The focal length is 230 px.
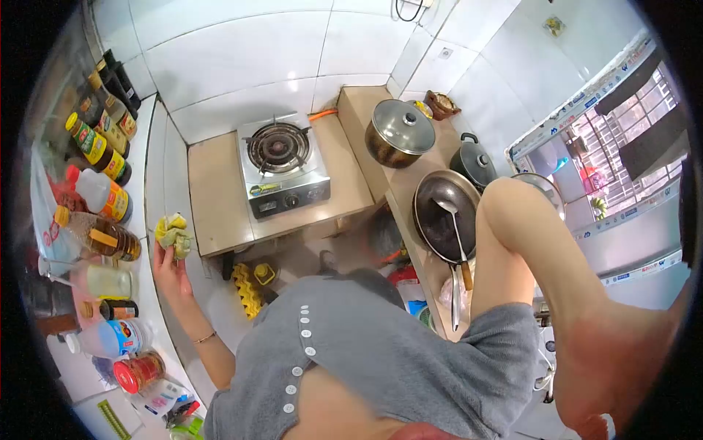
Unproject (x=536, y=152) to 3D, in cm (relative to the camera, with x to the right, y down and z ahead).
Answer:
(100.5, -32.6, 91.1)

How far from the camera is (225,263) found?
0.84 metres

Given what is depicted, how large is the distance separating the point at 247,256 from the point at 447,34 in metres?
1.29

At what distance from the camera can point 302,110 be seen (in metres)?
0.90

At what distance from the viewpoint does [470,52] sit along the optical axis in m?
0.65

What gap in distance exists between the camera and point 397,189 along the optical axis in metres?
0.76

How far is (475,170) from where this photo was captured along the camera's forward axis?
845 mm

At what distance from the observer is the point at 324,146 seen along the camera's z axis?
37.04 inches

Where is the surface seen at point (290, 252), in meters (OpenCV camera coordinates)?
(-0.379, 0.245, 1.279)

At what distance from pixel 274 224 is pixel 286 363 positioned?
2.078ft

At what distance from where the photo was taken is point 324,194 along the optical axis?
2.637ft

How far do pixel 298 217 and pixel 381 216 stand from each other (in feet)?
1.58

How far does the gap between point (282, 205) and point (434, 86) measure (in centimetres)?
83.5

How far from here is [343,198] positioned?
0.87 m

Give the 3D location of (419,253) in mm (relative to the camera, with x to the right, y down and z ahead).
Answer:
(213, 140, 714)

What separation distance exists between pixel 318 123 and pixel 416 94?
47.0 cm

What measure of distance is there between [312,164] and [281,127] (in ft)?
0.64

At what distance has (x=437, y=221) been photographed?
0.72m
